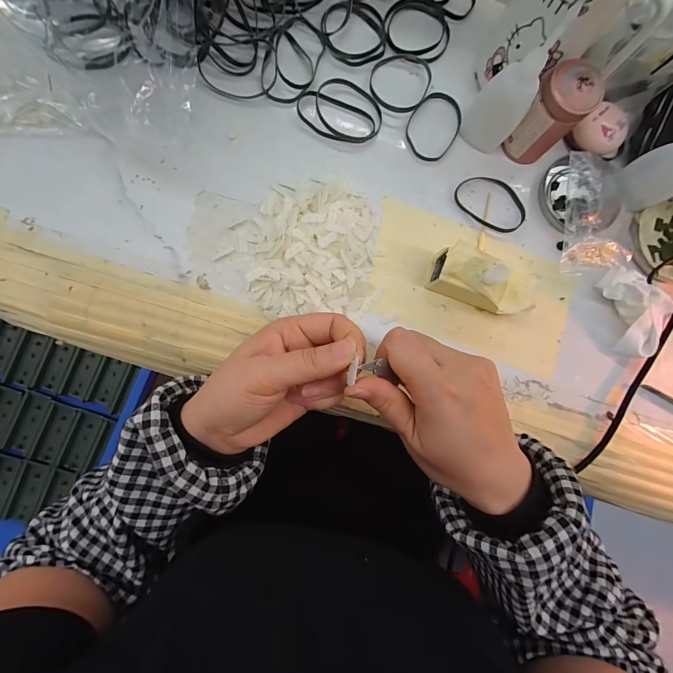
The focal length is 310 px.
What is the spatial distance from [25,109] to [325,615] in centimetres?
50.0

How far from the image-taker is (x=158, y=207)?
272mm

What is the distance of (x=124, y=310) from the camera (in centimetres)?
25.4

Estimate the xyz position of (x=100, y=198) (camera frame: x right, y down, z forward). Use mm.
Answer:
(-204, -120, 268)

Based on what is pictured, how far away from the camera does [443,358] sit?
0.609ft

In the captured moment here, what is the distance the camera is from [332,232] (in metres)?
0.258

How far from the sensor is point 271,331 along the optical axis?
205 mm

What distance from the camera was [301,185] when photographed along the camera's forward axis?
279 mm

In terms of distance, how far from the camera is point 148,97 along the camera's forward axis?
10.05 inches

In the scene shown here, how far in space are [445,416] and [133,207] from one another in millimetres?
301

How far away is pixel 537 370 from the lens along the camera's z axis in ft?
0.953

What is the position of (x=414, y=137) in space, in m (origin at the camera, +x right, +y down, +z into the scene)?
(0.074, -0.188, 0.293)

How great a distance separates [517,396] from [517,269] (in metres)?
0.115

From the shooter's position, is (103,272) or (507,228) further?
(507,228)

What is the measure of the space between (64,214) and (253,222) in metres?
0.159

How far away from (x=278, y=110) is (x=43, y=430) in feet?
1.961

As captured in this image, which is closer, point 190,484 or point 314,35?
point 190,484

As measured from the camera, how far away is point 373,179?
0.291 meters

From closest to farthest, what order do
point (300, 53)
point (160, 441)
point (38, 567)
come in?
point (160, 441) → point (38, 567) → point (300, 53)

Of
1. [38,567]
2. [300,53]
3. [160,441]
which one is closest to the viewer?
[160,441]

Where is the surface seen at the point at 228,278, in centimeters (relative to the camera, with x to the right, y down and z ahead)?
(-9.4, -5.1, 27.2)

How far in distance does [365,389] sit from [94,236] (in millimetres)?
267
